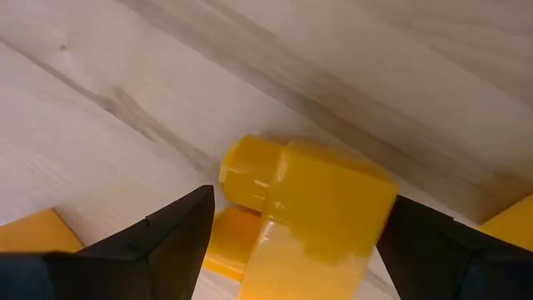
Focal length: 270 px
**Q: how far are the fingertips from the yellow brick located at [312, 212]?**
2.5 cm

